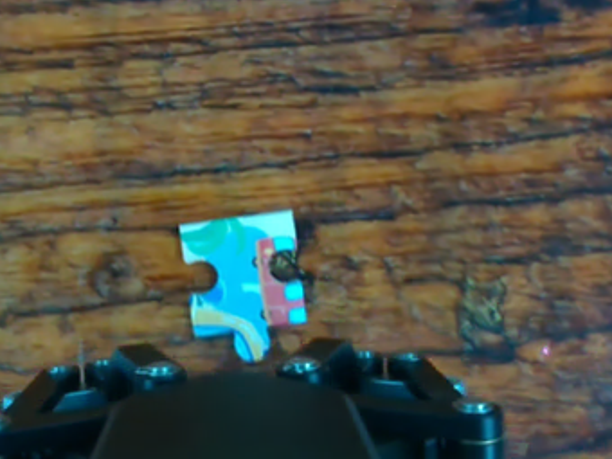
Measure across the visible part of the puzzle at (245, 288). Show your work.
Real span ≈ 5.2 cm
Endpoints: (236, 219), (255, 360)
Apparent span = sqrt((255 - 236)^2 + (360 - 219)^2) = 142 px
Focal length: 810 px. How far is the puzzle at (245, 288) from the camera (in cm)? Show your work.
Depth = focal length * real span / apparent span = 810 * 5.2 / 142 = 29.7 cm
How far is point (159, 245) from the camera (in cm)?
29.5
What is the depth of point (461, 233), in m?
0.296
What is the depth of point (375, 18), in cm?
29.2
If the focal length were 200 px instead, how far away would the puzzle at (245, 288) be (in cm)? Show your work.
Depth = focal length * real span / apparent span = 200 * 5.2 / 142 = 7.3 cm
